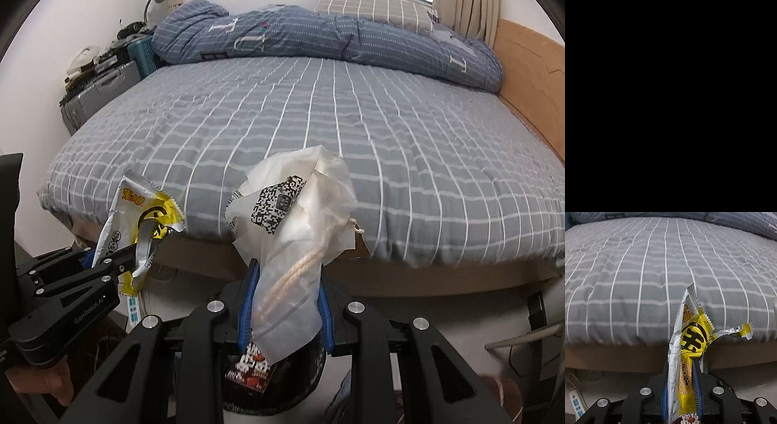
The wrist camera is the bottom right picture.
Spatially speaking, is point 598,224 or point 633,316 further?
point 598,224

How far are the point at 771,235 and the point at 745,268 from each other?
0.969 meters

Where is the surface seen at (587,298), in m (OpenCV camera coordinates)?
(-0.148, -0.037, 0.217)

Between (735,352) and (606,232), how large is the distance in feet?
2.278

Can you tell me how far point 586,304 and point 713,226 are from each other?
835mm

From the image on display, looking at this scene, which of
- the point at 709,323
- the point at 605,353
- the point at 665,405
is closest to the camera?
the point at 665,405

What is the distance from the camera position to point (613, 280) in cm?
23.3

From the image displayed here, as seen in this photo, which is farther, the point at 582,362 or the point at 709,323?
the point at 582,362

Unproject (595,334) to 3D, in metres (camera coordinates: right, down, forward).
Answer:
(-0.130, 0.025, 0.215)

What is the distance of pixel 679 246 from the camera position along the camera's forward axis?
1.225ft

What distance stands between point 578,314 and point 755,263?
47.9 cm

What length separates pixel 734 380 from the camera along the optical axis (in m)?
0.627

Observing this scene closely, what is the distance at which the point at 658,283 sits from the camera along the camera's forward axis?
9.41 inches

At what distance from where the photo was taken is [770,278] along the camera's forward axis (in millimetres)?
301

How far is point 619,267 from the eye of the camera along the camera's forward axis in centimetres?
25.8

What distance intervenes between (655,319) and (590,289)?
0.135 meters

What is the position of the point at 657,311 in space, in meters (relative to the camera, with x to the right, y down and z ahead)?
(-0.021, -0.010, 0.216)

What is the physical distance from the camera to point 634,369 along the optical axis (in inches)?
15.04

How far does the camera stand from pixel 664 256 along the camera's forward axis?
32.0 centimetres

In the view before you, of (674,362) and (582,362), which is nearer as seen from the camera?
(674,362)

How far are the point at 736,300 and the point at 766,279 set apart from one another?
15.3cm

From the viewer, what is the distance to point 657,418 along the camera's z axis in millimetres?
57

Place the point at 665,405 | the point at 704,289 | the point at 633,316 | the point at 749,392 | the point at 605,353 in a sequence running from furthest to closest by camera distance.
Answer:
the point at 749,392, the point at 605,353, the point at 704,289, the point at 633,316, the point at 665,405
